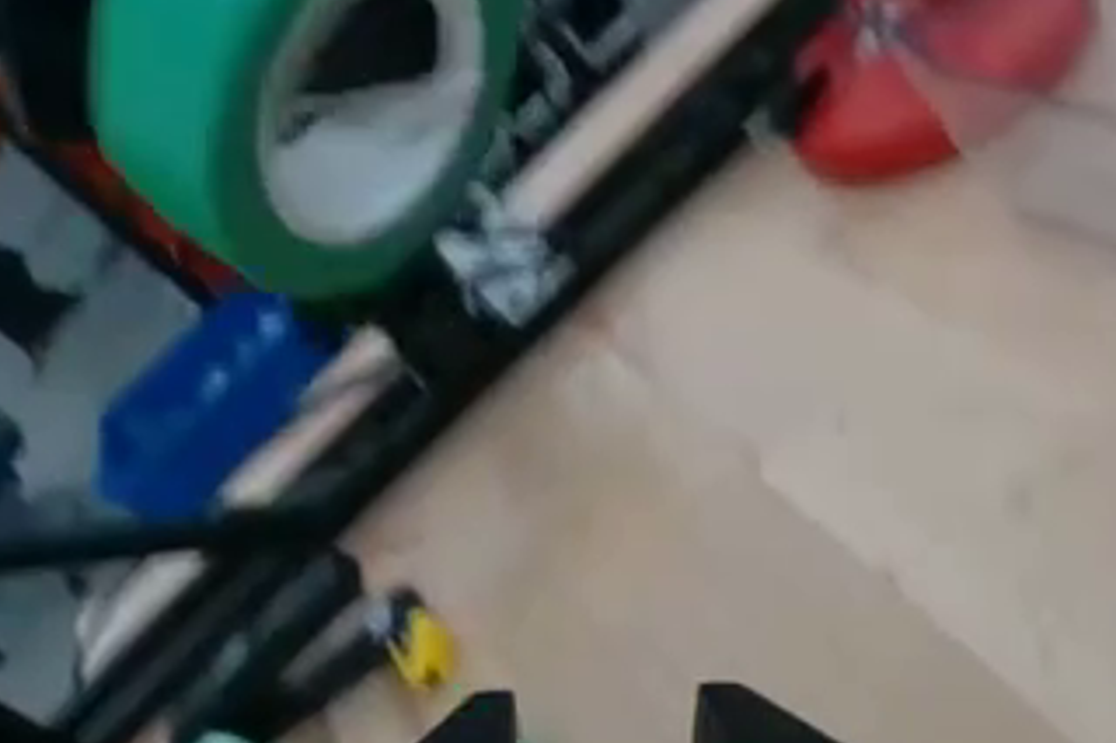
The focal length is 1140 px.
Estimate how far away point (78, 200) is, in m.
2.53
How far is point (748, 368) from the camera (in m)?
0.53
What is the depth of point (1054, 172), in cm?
47.0
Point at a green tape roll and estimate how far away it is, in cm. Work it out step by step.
Position in the image: (305, 183)
Opposite edges: (92, 99), (500, 99)
Apparent size = 500 − 92 = 408 px
Actual size ≈ 6.2 cm
Distance from the camera = focal length × actual size ÷ apparent size = 1140 × 6.2 ÷ 408 = 17.3 cm
